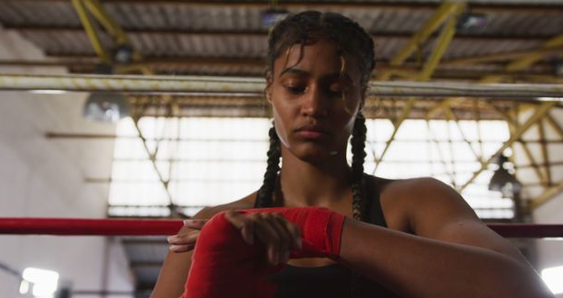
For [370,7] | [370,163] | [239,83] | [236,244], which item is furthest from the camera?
[370,163]

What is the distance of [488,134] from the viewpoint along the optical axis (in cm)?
1152

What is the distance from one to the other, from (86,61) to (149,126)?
2.80 meters

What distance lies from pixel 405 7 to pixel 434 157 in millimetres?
5163

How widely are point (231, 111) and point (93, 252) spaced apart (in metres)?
3.74

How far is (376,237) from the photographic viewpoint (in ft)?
2.83

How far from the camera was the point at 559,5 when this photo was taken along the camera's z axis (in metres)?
6.72

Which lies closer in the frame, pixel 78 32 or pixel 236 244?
pixel 236 244

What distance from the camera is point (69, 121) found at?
9.74 m

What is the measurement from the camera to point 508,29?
782 cm

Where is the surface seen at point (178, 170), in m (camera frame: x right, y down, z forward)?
(-1.99, 0.41, 11.40)

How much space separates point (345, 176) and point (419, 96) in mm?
307

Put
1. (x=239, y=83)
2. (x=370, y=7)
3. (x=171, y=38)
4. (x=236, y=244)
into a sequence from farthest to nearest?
(x=171, y=38), (x=370, y=7), (x=239, y=83), (x=236, y=244)

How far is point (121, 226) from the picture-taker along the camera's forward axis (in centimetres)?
133

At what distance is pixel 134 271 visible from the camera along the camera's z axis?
13336 millimetres

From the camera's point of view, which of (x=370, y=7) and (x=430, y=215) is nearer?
(x=430, y=215)

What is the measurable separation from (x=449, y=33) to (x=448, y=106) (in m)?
3.18

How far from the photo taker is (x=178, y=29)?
25.5ft

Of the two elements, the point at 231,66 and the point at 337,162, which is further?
the point at 231,66

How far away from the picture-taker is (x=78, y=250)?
33.9 ft

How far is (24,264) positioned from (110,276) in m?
3.90

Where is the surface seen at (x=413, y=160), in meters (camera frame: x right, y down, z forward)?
(2.54, 0.23, 11.30)

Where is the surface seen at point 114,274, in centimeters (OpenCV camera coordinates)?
(-348, 262, 1227)
